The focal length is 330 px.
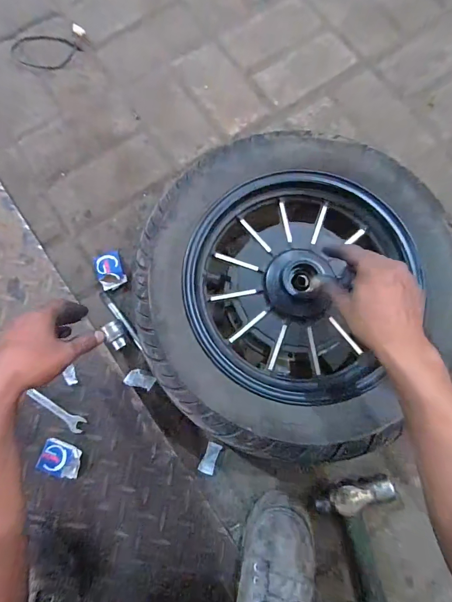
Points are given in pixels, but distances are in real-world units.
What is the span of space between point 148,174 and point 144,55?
0.259 m

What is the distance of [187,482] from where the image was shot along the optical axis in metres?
0.487

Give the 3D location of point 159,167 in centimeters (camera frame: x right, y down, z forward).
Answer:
(-11.7, -23.5, 57.5)

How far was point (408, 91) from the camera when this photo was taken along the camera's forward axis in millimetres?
630

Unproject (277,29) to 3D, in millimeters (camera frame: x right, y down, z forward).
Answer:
(102, -540, 651)

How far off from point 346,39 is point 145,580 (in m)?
0.994

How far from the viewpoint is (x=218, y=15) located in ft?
2.118

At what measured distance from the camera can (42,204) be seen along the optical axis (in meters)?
0.560

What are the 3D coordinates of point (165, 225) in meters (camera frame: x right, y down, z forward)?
(-0.082, -0.102, 0.443)

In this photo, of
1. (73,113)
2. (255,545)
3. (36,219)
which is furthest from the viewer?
(73,113)

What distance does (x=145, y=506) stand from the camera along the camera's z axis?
0.482 m

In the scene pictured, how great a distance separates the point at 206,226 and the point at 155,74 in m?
0.380

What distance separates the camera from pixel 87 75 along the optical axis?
625 millimetres

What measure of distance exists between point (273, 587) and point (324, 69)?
0.845 metres

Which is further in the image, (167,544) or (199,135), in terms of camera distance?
(199,135)

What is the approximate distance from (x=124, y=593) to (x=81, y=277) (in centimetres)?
46.0

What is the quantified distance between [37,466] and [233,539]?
0.993ft

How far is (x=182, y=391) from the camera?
411 millimetres

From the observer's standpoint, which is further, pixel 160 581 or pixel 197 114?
pixel 197 114

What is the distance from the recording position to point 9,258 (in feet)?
1.756

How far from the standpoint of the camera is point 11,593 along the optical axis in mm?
252

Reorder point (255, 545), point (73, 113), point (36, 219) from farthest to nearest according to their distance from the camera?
1. point (73, 113)
2. point (36, 219)
3. point (255, 545)

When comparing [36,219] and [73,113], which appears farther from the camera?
[73,113]
